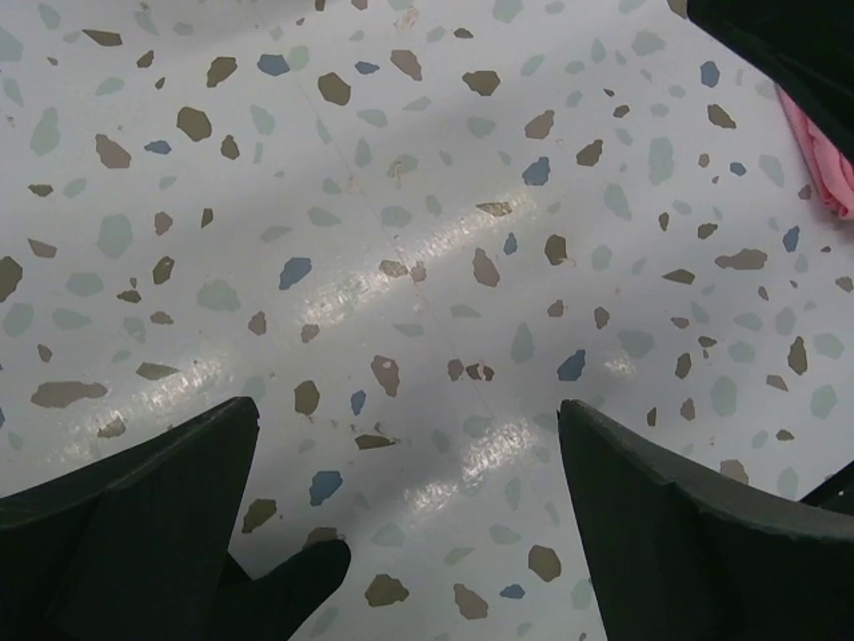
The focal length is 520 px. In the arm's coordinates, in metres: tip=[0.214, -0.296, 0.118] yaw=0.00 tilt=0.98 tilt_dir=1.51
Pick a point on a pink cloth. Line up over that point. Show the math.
Pink cloth: pixel (831, 172)
Spot straight below the gripper: (394, 405)
Offset right in the image: about 0.234 m
Offset up in the image: about 0.125 m
Image right, in the arm's axes = (cos(yaw), sin(yaw)) = (cos(0.00), sin(0.00)) = (1.000, 0.000)
Image up, in the arm's axes = (-sin(yaw), cos(yaw)) = (0.000, 1.000)
Move = offset right * image right + offset up * image up = 0.234 * (1.000, 0.000) + 0.125 * (0.000, 1.000) = (0.234, 0.125) m
Goal = tip + move = (0.214, -0.296) + (0.234, 0.125) = (0.448, -0.171) m
Length of the move = sqrt(0.234^2 + 0.125^2) = 0.265 m
Lined up already (within 0.02 m)? 0.265 >= 0.02, so no
